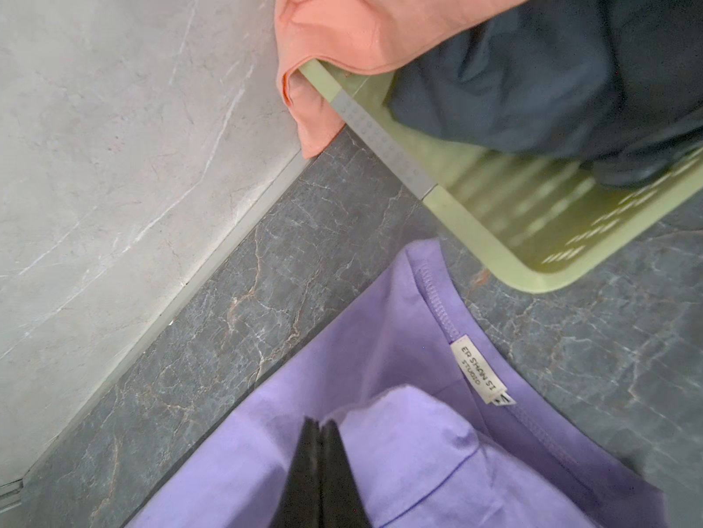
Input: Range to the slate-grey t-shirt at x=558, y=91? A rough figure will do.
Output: 0.18 metres
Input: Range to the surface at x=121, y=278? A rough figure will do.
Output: 0.29 metres
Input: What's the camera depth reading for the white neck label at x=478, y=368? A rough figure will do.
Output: 0.21 metres
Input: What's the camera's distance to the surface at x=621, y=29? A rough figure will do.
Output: 0.17 metres
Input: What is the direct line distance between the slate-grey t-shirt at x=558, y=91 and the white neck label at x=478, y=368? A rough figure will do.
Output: 0.16 metres
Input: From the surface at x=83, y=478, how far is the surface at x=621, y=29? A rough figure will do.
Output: 0.70 metres
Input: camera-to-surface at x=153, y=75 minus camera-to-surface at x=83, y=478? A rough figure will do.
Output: -0.21 metres
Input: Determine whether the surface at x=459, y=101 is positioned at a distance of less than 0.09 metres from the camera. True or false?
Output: false
